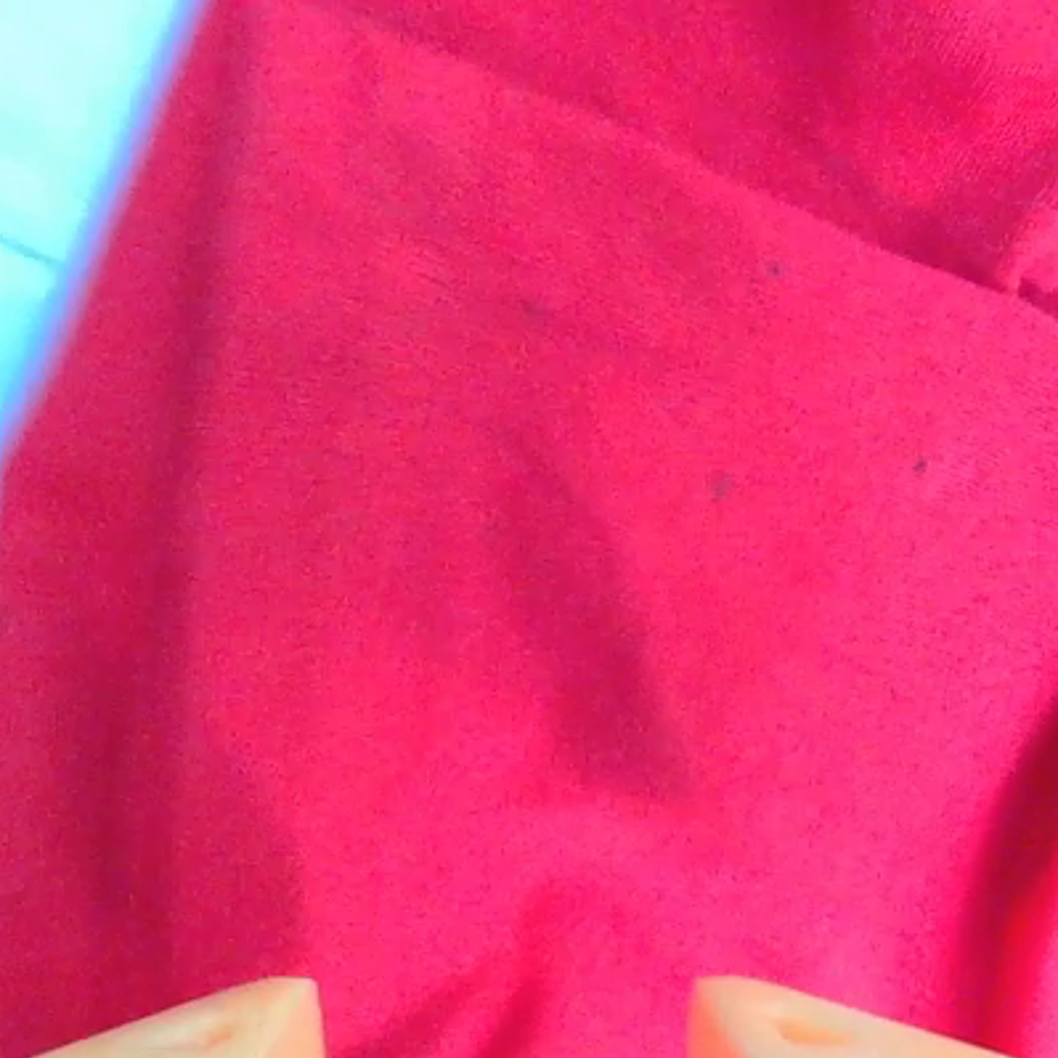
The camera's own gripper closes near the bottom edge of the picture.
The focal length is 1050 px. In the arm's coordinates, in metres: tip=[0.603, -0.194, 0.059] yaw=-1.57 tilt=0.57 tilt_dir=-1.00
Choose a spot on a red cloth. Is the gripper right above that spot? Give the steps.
Red cloth: at (666, 491)
Where the gripper would land: (413, 946)
Gap right in the picture ≈ 0.029 m
Gap up in the picture ≈ 0.048 m
Picture right, in the arm's axes = (cos(yaw), sin(yaw)) = (cos(-1.57), sin(-1.57)) = (0.001, -1.000)
Picture up, in the arm's axes = (-sin(yaw), cos(yaw)) = (1.000, 0.001)
Move = gap right * picture right + gap up * picture up = 0.029 * (0.001, -1.000) + 0.048 * (1.000, 0.001) = (0.048, -0.029) m
Target = tip + move = (0.603, -0.194) + (0.048, -0.029) = (0.651, -0.223) m
Distance to move = sqrt(0.048^2 + (-0.029)^2) = 0.056 m
Lined up (within 0.02 m)? 0.056 >= 0.02, so no
